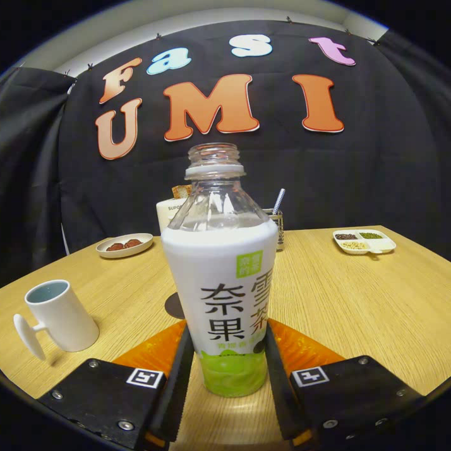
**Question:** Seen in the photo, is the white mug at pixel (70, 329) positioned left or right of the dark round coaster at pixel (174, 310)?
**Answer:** left

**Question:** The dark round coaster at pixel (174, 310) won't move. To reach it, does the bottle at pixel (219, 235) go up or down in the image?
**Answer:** down

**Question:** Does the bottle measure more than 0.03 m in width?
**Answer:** yes

